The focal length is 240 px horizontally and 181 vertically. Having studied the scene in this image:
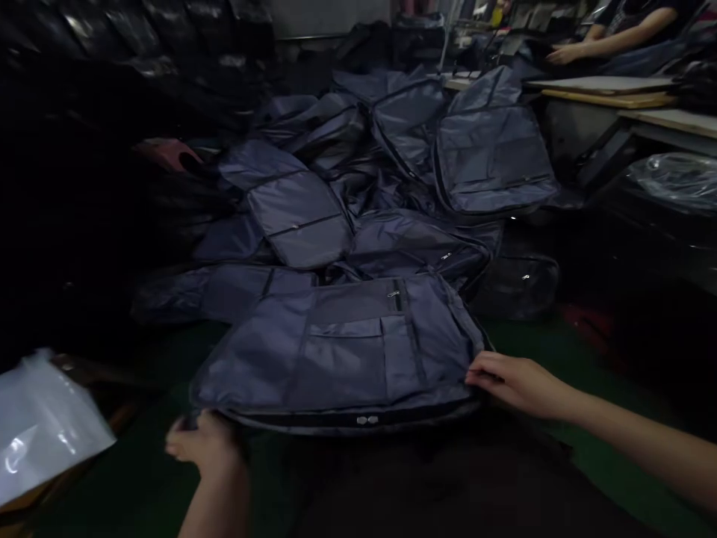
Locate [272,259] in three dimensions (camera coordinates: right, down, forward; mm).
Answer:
(-359, -52, 1029)

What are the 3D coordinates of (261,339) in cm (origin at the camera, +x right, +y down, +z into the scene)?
(-18.0, 17.6, 45.7)

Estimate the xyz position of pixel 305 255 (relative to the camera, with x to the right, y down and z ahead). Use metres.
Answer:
(-0.217, -0.075, 0.998)

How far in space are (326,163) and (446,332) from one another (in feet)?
3.614

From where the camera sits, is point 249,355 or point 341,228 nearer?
point 249,355

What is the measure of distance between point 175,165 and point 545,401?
7.240 feet

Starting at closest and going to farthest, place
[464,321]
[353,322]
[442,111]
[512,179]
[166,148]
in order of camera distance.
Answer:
[464,321] < [353,322] < [512,179] < [442,111] < [166,148]

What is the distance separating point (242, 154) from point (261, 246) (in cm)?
52.8

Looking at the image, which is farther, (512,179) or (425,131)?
(425,131)

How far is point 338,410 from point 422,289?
11.81 inches

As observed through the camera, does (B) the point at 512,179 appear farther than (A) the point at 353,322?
Yes

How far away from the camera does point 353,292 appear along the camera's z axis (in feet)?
1.753

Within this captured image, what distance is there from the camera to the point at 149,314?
1.018 metres

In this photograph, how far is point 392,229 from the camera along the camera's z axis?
0.824 metres

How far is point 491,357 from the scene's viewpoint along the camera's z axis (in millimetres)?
290

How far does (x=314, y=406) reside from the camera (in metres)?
0.324

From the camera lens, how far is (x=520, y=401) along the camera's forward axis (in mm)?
254

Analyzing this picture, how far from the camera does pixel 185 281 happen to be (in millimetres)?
1134

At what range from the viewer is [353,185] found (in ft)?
3.428

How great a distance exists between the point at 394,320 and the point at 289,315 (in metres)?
0.223

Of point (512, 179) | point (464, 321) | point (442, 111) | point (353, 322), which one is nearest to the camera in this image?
point (464, 321)

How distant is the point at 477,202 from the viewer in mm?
725

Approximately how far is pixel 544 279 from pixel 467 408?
2.818 feet
